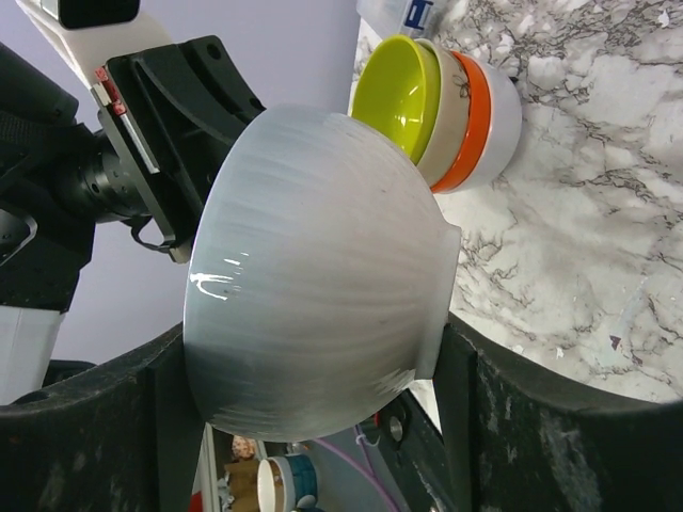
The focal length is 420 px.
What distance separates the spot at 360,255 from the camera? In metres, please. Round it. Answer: 0.11
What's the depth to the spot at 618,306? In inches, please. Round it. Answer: 11
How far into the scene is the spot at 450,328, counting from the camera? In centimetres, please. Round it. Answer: 12
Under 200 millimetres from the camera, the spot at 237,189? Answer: Yes.
